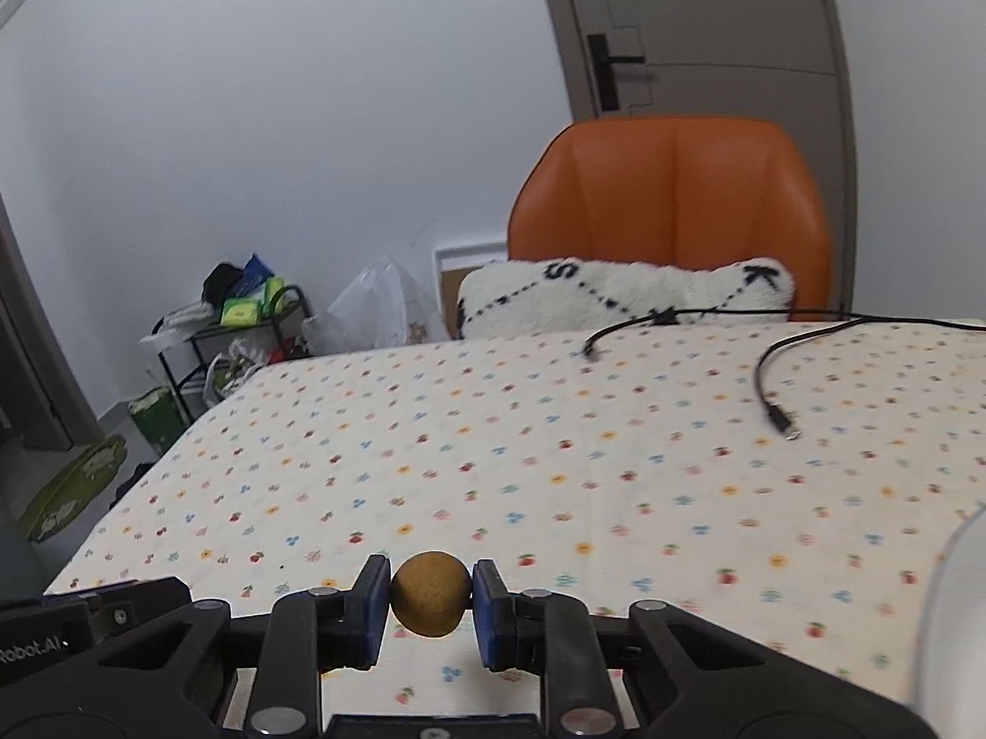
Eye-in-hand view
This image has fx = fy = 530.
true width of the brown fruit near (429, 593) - 0.7 inches
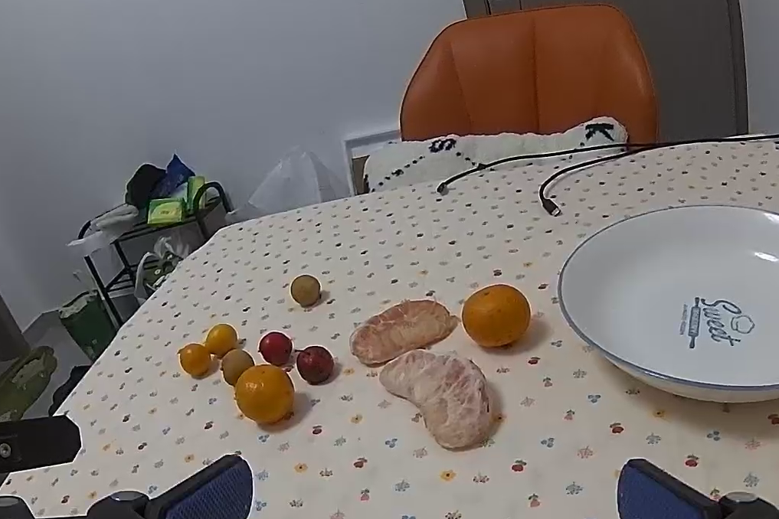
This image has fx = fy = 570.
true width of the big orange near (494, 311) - 1.7 inches
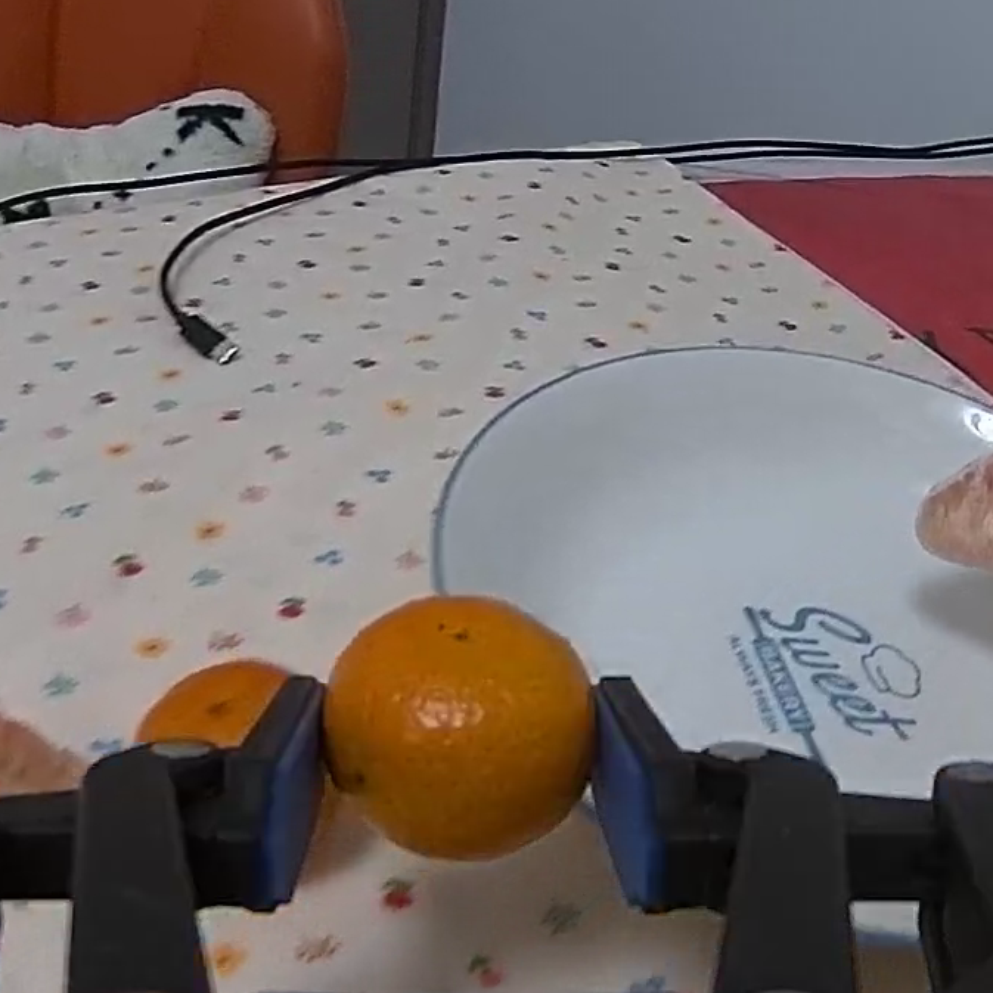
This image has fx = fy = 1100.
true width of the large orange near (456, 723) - 1.3 inches
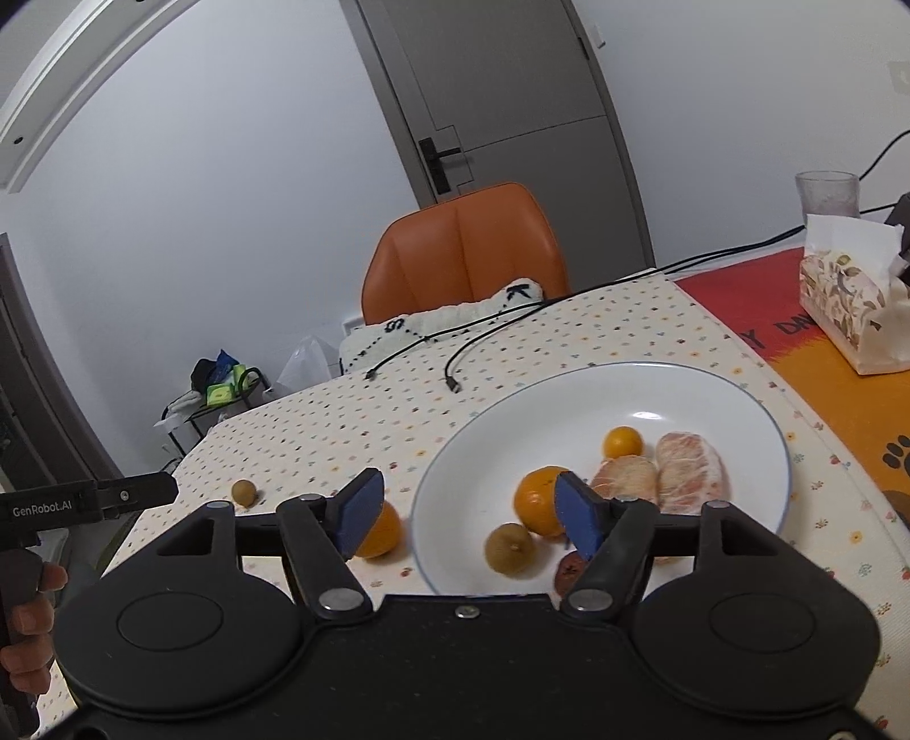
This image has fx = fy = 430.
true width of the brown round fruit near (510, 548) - 1.0 inches
